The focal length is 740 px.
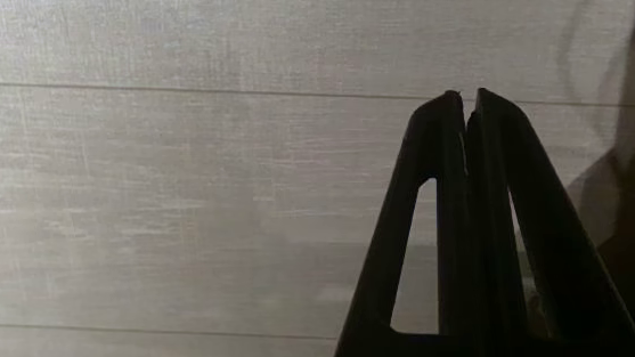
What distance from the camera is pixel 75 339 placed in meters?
0.610

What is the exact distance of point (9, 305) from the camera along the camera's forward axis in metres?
0.602

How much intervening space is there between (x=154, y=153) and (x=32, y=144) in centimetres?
8.5

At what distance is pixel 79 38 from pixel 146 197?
0.119 meters

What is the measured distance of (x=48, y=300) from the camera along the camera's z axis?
0.595m

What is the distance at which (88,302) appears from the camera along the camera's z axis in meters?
0.591

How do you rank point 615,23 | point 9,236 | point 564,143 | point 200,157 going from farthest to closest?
point 9,236, point 200,157, point 564,143, point 615,23

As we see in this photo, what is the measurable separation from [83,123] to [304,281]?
19.0cm

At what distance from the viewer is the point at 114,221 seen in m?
0.555

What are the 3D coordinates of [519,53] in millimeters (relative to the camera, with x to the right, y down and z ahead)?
(129, -80, 461)

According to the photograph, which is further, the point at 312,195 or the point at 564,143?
the point at 312,195

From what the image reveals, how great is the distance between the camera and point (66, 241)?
568mm

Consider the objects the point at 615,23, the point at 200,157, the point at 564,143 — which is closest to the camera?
the point at 615,23

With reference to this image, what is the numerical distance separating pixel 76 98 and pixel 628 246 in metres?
0.395

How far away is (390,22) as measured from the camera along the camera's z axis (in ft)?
1.522

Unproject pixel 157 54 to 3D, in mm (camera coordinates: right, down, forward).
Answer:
(-101, -81, 493)

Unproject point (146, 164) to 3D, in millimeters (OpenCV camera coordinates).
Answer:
(-116, -10, 531)

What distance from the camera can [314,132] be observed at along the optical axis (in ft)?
1.654

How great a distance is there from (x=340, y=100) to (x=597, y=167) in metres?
0.180

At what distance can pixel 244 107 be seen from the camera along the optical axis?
0.502 meters

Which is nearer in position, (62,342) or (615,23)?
(615,23)

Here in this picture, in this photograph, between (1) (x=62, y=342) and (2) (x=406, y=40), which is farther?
(1) (x=62, y=342)

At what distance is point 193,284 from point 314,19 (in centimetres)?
22.4
